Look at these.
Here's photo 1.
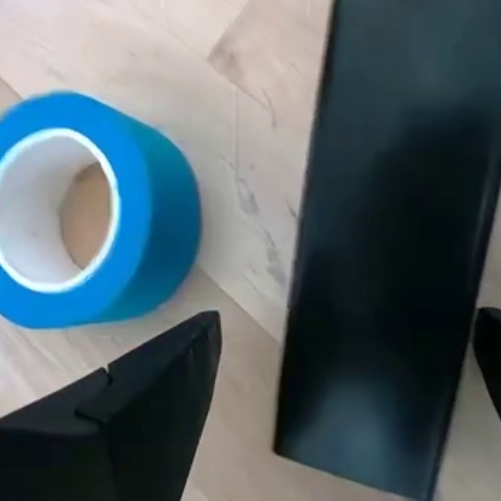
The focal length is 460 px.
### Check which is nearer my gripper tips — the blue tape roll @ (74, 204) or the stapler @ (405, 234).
the stapler

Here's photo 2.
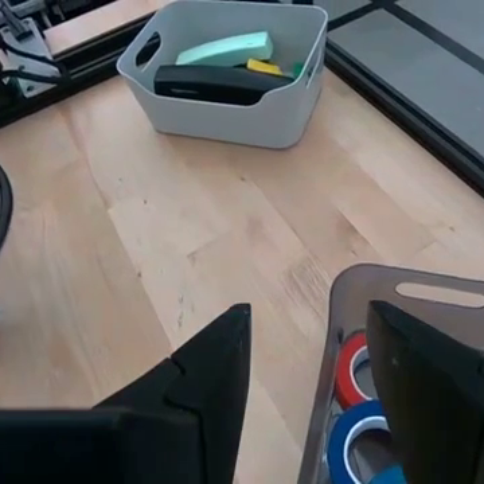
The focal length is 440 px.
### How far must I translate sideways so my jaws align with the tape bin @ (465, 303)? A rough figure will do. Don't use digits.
right thirteen centimetres

